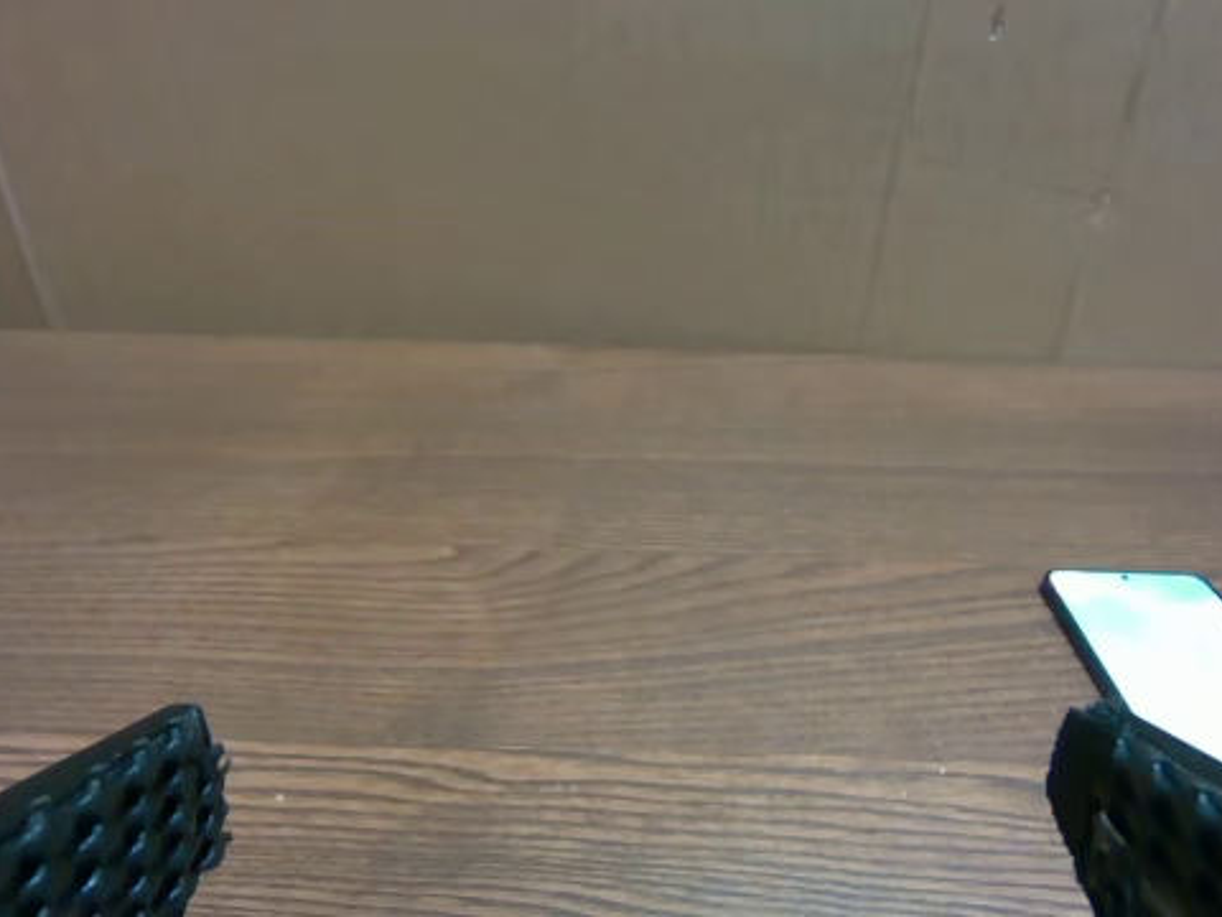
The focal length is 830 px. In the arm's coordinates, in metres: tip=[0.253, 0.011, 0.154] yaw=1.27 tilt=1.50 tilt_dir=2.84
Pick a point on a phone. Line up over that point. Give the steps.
Phone: at (1172, 653)
Spot straight below the gripper: below the picture
Gap right in the picture ≈ 0.233 m
Gap up in the picture ≈ 0.187 m
Picture right, in the arm's axes = (cos(yaw), sin(yaw)) = (cos(1.27), sin(1.27)) = (0.296, 0.955)
Picture up, in the arm's axes = (-sin(yaw), cos(yaw)) = (-0.955, 0.296)
Move = gap right × picture right + gap up × picture up = 0.233 × (0.296, 0.955) + 0.187 × (-0.955, 0.296) = (-0.110, 0.278) m
New position = tip + move = (0.253, 0.011) + (-0.110, 0.278) = (0.143, 0.289) m
Distance to move = √((-0.110)² + 0.278²) = 0.299 m
Already lined up (within 0.02 m)? 0.299 ≥ 0.02, so no
